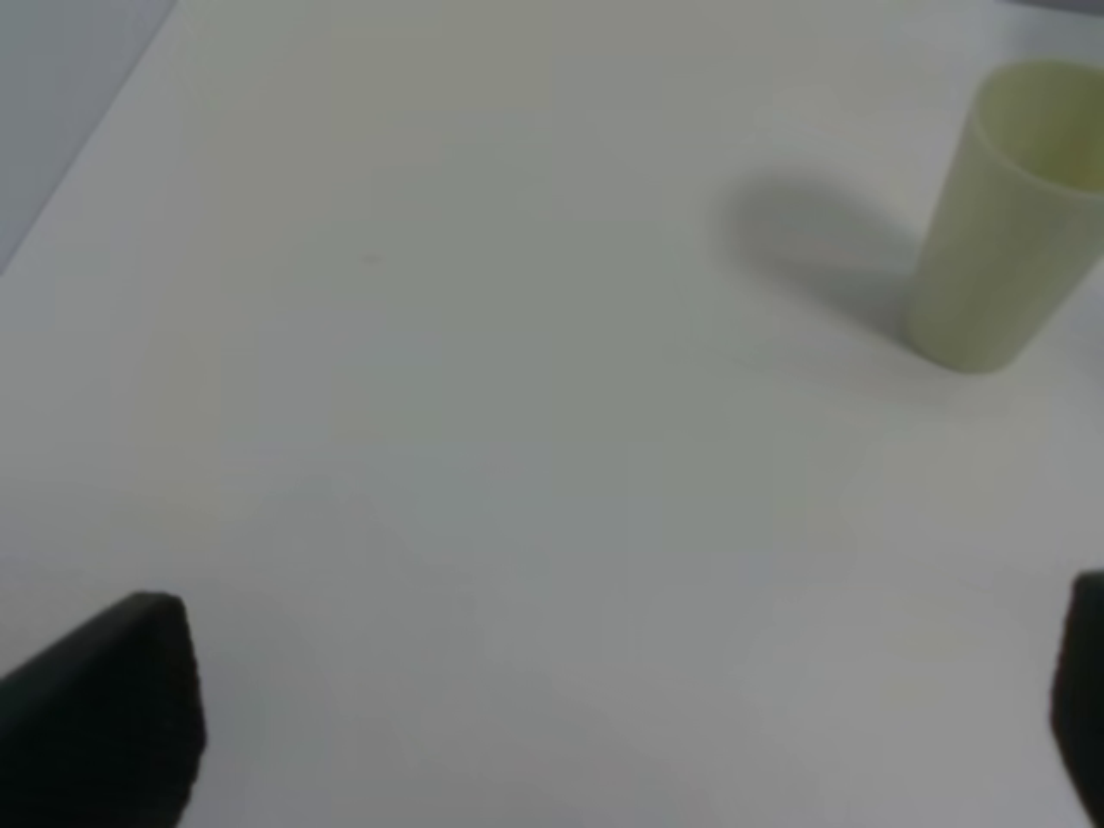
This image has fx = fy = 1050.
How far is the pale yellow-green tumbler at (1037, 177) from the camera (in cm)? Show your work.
Physical span ~ 12.9 cm
Opposite edges: (969, 374), (1078, 62)
Apparent span = sqrt((1078 - 969)**2 + (374 - 62)**2) = 330 px
Distance from the camera = focal length * physical span / apparent span = 1050 * 12.9 / 330 = 41.0 cm
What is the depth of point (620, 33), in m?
0.625
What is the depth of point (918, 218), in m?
0.523
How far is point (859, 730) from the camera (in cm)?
35.1
